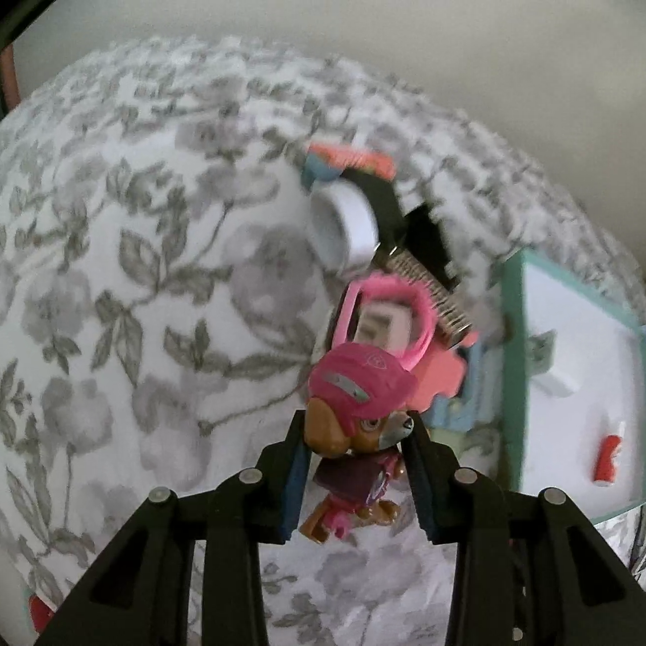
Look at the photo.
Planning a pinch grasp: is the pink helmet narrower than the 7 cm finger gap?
Yes
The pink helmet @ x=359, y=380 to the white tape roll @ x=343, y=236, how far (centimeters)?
Approximately 10.8 cm
